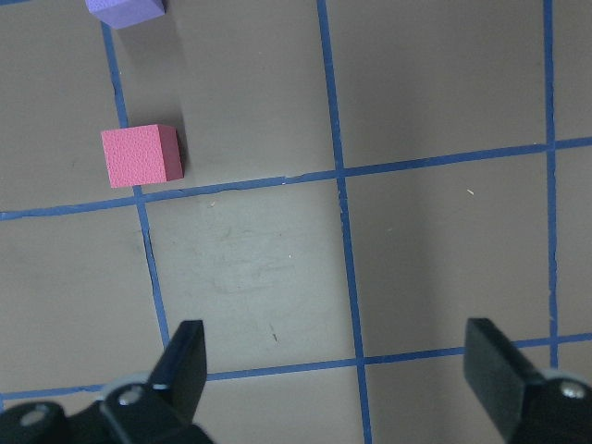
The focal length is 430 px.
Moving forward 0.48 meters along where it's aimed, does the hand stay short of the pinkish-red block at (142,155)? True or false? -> false
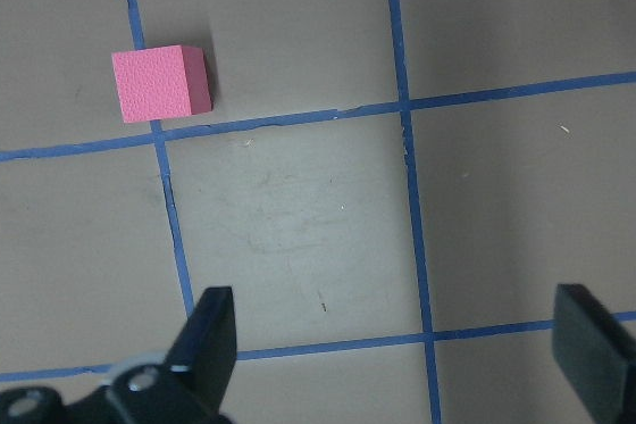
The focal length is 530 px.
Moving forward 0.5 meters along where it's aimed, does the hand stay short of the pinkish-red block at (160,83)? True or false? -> false
